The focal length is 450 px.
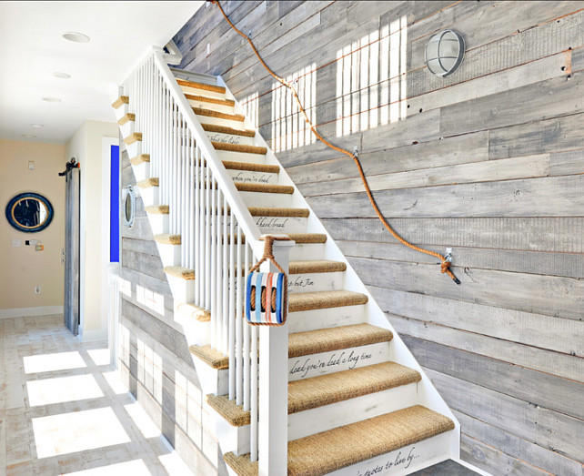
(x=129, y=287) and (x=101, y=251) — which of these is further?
(x=101, y=251)

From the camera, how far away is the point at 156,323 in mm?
3109

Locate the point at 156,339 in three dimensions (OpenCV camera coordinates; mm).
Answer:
(-942, 706, 3096)

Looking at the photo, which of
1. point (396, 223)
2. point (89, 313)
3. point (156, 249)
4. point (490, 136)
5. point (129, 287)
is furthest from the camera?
point (89, 313)

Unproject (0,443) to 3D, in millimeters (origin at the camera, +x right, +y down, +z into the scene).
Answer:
(-1830, 1290, 2805)

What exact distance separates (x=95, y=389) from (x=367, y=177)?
285 centimetres

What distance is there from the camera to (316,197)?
10.7 ft

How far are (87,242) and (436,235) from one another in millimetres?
4470

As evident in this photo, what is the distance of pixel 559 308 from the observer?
1.83 metres

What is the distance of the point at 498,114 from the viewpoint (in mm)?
2049

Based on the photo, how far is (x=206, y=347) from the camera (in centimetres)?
230

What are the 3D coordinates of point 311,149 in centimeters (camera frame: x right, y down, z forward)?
(14, -65, 329)

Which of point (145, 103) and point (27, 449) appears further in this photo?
point (145, 103)

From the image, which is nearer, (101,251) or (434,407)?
(434,407)

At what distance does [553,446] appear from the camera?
6.10 feet

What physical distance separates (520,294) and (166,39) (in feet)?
8.92

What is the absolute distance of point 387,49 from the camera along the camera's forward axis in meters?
2.64

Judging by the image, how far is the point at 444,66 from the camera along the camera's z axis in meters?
2.27

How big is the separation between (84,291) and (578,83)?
5.30 meters

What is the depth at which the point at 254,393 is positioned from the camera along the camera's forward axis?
187cm

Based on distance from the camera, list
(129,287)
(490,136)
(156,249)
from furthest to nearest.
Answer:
(129,287) > (156,249) > (490,136)

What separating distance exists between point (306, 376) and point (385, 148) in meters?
1.39

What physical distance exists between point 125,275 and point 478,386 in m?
2.94
